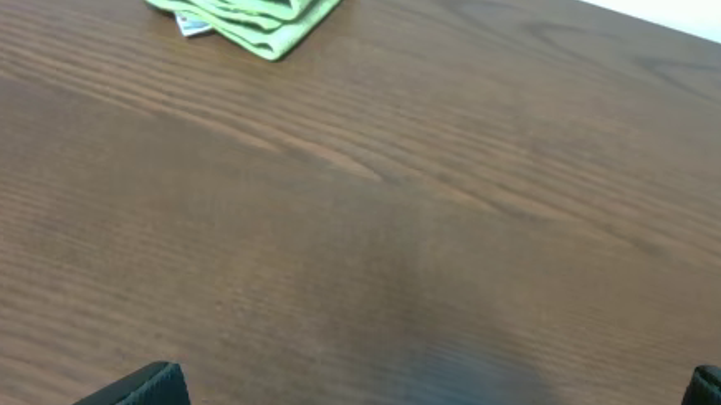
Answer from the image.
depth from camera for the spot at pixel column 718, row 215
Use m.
0.340 m
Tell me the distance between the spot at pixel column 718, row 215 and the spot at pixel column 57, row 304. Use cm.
38.7 cm
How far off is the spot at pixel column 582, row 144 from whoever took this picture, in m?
0.373 m
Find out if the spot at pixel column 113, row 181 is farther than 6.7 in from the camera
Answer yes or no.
yes
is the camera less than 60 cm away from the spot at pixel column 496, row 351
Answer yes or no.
yes
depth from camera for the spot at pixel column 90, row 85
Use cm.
34.3 cm
